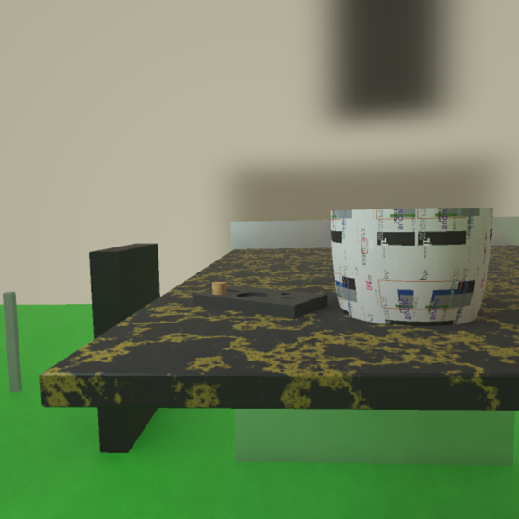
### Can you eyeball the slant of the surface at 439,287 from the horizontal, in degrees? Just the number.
83

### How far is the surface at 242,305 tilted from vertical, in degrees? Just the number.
1

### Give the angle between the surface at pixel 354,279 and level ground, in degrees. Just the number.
82

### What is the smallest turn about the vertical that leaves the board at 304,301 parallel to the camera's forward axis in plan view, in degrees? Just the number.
55

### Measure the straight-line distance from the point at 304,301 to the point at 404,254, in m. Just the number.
0.14

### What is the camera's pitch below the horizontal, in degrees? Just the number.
6

